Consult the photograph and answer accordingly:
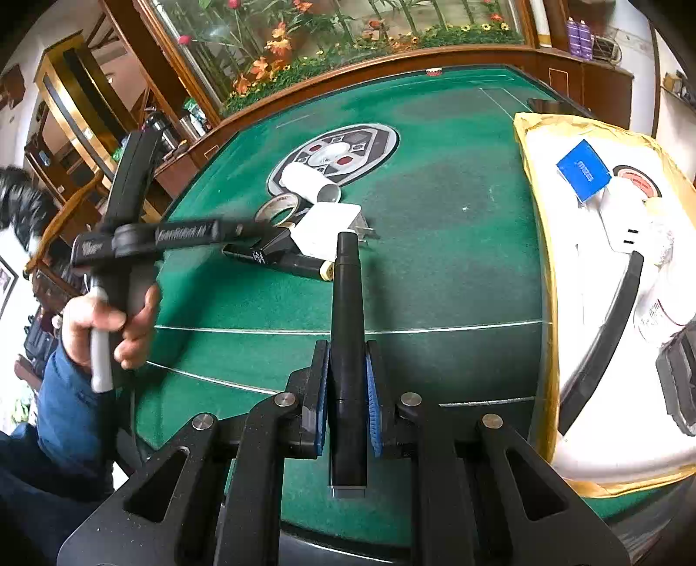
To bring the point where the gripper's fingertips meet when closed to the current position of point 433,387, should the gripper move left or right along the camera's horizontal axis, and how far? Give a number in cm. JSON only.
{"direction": "right", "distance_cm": 4.6}

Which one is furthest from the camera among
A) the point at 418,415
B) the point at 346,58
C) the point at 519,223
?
the point at 346,58

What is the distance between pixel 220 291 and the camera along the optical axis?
9.58 inches

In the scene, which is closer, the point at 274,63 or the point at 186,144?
the point at 274,63

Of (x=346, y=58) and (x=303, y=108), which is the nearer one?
(x=303, y=108)

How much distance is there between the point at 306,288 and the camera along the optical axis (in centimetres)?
20.3

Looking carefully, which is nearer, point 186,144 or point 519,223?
point 519,223

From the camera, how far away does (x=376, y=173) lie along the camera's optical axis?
0.26 m

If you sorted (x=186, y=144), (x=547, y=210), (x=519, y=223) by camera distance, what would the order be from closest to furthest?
(x=547, y=210) < (x=519, y=223) < (x=186, y=144)

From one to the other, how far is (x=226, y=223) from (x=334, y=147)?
0.724ft

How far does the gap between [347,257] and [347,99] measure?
1.687ft

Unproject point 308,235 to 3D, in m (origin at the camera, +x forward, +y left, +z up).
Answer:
(0.198, 0.027, 0.038)

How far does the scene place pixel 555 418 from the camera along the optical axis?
7.6cm

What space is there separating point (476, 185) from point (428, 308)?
0.415 ft

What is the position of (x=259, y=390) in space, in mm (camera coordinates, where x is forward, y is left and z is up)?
(166, 58, -71)

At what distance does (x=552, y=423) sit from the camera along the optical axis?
76 millimetres

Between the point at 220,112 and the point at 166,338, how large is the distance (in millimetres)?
1554

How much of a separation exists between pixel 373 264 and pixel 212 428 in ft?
0.50

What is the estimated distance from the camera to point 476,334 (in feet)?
0.45

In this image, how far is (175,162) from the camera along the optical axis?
1283 mm

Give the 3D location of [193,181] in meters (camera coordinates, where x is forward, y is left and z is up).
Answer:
(0.530, 0.359, 0.247)

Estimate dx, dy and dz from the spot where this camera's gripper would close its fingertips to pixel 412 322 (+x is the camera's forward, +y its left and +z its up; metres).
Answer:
(0.027, -0.040, 0.015)

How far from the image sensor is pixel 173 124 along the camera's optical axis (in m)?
1.21

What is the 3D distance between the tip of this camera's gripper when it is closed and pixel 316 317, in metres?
0.06

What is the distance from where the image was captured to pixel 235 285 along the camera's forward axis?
23.9cm

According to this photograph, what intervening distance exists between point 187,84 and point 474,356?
69.66 inches

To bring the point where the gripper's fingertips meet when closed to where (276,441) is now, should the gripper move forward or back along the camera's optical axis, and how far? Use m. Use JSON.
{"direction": "back", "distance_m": 0.066}
